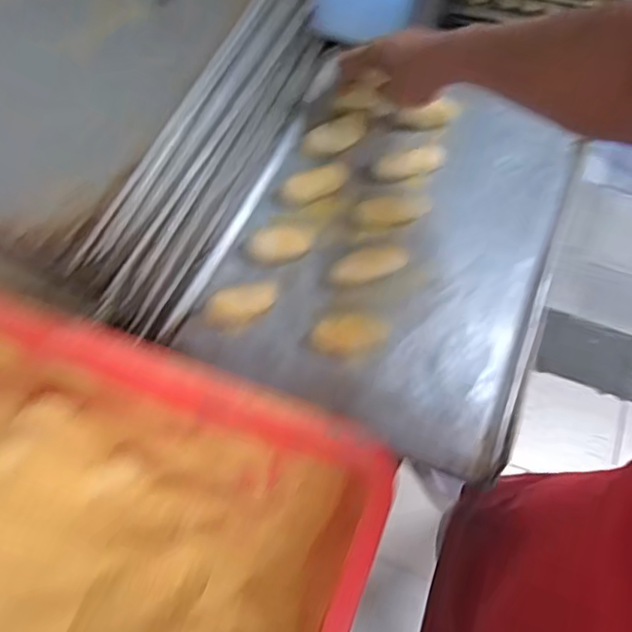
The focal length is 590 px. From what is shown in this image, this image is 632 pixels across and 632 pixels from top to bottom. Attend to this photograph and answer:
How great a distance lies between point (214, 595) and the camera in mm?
461

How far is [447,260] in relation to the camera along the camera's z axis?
620 mm

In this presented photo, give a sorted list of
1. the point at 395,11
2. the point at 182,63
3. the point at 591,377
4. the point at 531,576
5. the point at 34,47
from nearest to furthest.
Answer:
the point at 531,576
the point at 34,47
the point at 182,63
the point at 591,377
the point at 395,11

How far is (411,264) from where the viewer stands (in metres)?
0.614

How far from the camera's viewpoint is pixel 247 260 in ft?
1.946

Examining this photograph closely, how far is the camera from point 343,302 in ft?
1.904

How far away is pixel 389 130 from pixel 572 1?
130.1 cm

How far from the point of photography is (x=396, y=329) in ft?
1.895

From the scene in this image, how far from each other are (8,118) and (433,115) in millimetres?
445

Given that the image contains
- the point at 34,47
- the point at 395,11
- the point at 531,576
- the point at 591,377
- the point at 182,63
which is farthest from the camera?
the point at 395,11

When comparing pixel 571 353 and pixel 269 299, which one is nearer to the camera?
pixel 269 299

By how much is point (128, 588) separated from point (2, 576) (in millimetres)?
89

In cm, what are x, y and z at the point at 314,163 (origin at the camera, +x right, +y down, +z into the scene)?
(-0.1, -17.4, 67.6)

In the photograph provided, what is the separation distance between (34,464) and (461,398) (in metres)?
0.369

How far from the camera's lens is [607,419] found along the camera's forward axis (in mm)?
1466

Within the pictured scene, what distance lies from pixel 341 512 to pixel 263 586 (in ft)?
0.278

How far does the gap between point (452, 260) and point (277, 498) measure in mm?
299

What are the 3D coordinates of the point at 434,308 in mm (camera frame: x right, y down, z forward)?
(119, -7, 595)

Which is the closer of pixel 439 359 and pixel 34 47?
pixel 34 47

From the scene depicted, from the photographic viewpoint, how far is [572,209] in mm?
1774

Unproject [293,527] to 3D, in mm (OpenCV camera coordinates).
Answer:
(-19, 177, 496)

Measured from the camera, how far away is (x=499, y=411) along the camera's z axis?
539 mm

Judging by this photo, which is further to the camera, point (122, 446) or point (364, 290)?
point (364, 290)
